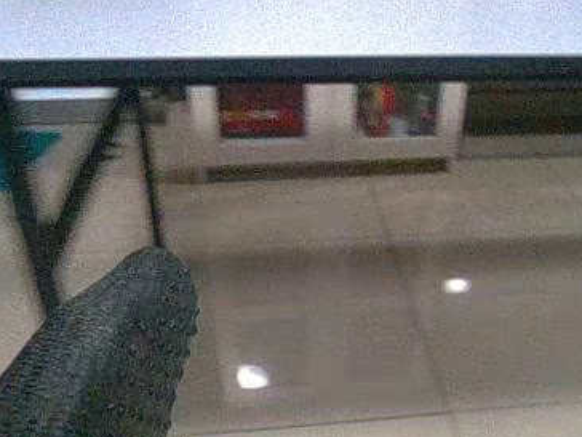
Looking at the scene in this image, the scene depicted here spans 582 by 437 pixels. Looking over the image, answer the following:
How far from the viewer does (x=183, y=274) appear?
9.8cm

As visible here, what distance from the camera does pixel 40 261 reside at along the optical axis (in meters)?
0.623

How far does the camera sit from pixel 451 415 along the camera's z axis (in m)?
0.970

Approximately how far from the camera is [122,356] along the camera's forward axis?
0.247ft

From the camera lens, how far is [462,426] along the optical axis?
953 millimetres

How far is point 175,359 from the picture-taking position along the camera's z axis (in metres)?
0.094

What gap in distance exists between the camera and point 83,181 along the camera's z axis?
73.4cm
